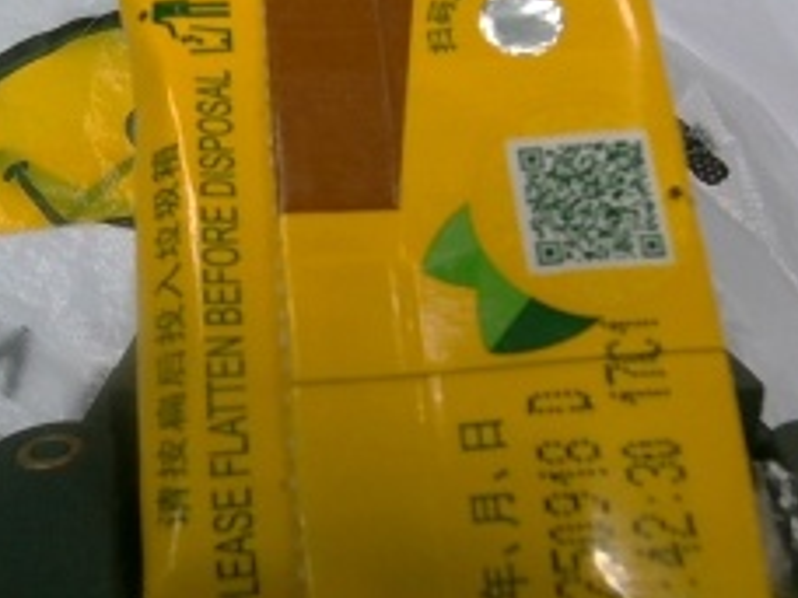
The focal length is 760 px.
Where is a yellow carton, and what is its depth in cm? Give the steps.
Location: (449, 519)
Opposite edges: (142, 325), (712, 301)
Span in pixels = sqrt((712 - 142)^2 + (325 - 301)^2) = 571 px
True span ≈ 5.0 cm
Depth = focal length * true span / span in pixels = 760 * 5.0 / 571 = 6.7 cm
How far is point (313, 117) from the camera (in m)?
0.069
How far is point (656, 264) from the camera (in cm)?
6.5
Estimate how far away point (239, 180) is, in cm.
6.9
